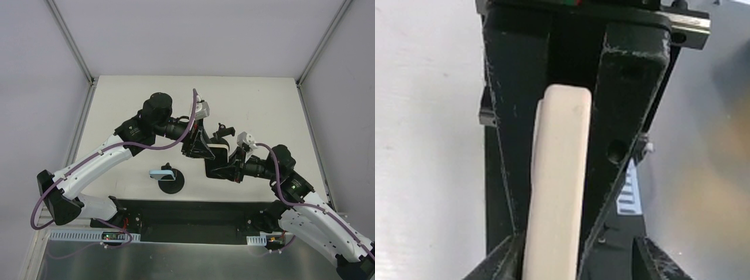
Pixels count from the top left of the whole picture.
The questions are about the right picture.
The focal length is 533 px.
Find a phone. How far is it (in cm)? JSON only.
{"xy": [551, 233], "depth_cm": 12.5}
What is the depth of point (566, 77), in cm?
19.8
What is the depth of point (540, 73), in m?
0.18
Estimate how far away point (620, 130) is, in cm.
18.9
